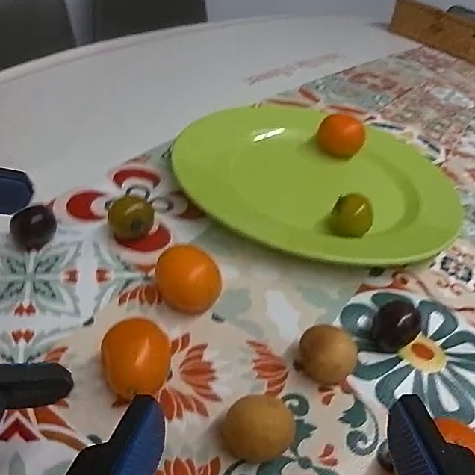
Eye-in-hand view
From the image, the width of the brown fruit is estimated at 3.1 centimeters.
Between the wooden box and the green plate, the more distant from the lens is the wooden box.
The distance of the green plate seen at (270,169) from the brown fruit seen at (259,426) is about 23.1 centimeters.
